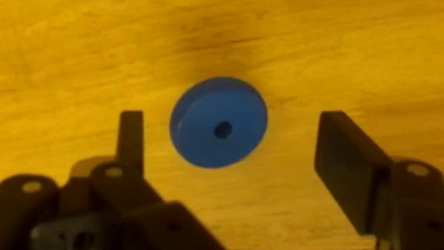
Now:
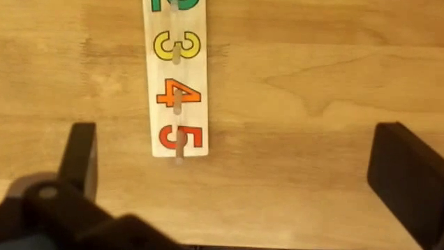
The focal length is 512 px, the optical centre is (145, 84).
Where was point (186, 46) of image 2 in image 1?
out of view
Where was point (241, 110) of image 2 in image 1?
out of view
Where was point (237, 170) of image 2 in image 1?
out of view
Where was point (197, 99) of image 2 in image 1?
out of view
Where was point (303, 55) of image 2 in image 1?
out of view
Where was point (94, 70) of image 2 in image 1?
out of view
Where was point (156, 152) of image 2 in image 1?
out of view
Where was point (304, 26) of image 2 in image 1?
out of view
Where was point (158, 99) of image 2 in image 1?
out of view
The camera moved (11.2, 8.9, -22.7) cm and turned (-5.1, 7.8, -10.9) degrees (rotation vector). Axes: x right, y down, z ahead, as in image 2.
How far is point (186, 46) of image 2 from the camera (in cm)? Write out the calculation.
In image 1: out of view, so can't triangulate
Estimated depth ≈ 45.8 cm
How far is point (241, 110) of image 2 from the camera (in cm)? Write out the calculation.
In image 1: out of view, so can't triangulate
Estimated depth ≈ 48.1 cm
